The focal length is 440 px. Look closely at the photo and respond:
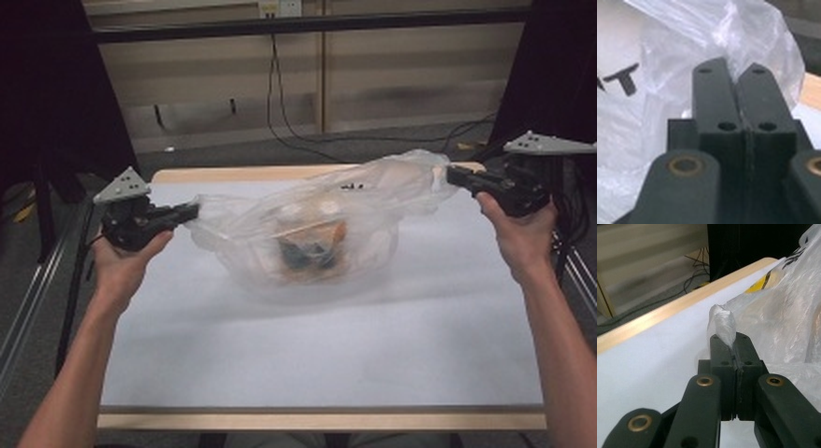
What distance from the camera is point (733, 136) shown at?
0.267ft

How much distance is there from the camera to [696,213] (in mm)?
62

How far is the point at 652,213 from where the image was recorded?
62 mm

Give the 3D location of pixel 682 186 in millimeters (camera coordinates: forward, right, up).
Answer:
(67, -4, -11)

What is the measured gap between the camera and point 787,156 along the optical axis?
8.2 centimetres

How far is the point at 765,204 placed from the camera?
0.273 ft

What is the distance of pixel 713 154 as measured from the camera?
0.082m

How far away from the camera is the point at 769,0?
191.7 centimetres

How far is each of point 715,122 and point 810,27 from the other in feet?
5.704

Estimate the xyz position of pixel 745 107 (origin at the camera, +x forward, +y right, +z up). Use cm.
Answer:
(9.0, 0.7, 0.1)

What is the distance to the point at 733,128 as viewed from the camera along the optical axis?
8.4 cm

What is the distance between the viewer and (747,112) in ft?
0.288

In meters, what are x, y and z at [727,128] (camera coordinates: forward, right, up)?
(0.085, 0.003, -0.003)
